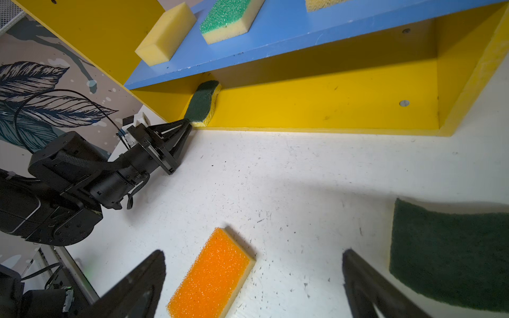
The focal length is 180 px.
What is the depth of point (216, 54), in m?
0.215
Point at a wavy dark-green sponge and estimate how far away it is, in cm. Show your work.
Location: (202, 103)
Opposite edges: (194, 126), (212, 80)
Apparent size = √((212 - 194)² + (126 - 80)²) = 49 px
Physical size ≈ 11.7 cm
Distance = focal length × physical size / apparent size = 180 × 11.7 / 49 = 43.0 cm
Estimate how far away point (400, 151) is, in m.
0.208
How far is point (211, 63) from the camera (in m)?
0.217
